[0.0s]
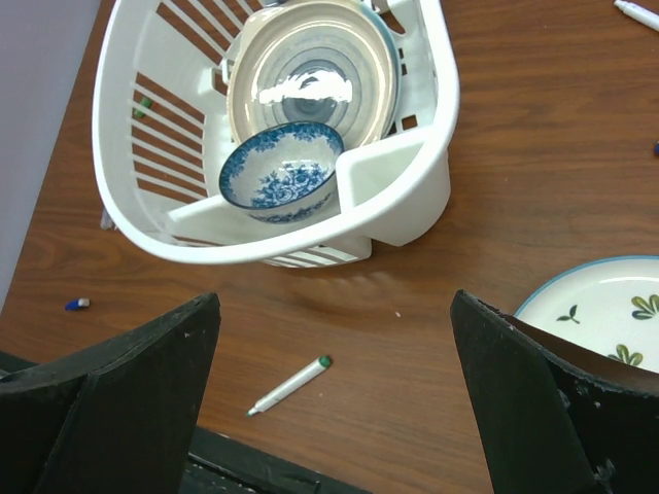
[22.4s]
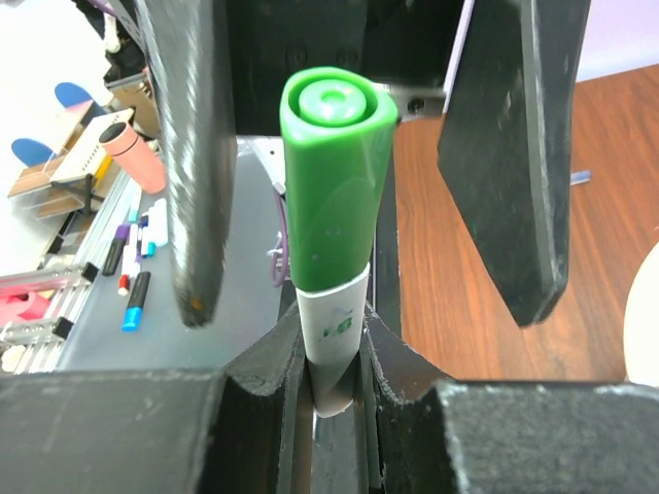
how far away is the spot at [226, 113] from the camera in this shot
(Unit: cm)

9.0

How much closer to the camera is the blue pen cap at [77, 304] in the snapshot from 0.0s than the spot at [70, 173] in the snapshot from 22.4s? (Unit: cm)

126.3

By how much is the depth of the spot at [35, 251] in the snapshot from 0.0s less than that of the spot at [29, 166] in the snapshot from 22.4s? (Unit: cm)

139.1

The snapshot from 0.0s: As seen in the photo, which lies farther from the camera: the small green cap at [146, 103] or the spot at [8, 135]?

spot at [8, 135]

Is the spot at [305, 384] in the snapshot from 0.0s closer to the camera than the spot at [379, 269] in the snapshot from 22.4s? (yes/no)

Yes

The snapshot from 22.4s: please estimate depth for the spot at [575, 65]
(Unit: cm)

7.7

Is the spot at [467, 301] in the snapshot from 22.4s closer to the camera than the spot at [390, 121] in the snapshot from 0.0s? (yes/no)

No

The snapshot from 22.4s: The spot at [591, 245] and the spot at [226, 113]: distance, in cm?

49.7

